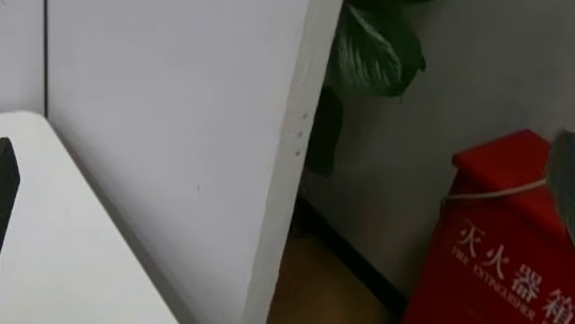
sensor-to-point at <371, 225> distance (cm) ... 164.6
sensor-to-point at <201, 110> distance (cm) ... 54.0
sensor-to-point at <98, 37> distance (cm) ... 65.6
